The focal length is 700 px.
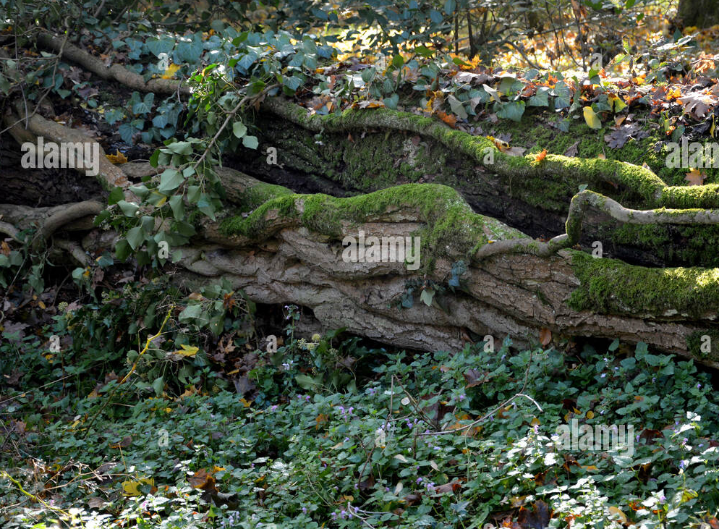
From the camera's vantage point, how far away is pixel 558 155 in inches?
180

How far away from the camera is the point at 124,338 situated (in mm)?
5688

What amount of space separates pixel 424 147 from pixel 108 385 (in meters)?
2.84

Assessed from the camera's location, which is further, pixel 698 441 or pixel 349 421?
pixel 349 421

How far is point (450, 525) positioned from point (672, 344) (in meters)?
1.70

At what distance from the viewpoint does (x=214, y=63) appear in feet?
17.4

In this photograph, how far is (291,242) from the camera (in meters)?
5.19

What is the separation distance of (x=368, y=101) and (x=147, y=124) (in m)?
2.09

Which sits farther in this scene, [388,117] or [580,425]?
[388,117]

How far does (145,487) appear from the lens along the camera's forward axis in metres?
3.66

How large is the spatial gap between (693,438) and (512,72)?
3106 millimetres

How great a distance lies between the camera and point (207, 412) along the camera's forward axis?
4.52 metres

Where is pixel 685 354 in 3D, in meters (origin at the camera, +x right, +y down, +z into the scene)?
(1.78, 0.49, 3.76)

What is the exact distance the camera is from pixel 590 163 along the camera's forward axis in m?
4.36

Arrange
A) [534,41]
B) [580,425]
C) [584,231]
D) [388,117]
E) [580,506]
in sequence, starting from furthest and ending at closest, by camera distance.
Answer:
1. [534,41]
2. [388,117]
3. [584,231]
4. [580,425]
5. [580,506]

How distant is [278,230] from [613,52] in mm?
5436

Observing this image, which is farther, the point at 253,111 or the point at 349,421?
the point at 253,111

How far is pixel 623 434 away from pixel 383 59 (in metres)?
3.85

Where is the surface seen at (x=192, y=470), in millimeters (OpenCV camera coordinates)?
(-918, 1137, 3863)

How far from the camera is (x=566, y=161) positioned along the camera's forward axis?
4.45 metres

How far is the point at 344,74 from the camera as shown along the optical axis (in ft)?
18.6

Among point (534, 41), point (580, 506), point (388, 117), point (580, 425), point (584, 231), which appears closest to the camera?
point (580, 506)

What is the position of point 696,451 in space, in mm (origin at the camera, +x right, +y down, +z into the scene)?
(1518, 839, 3084)
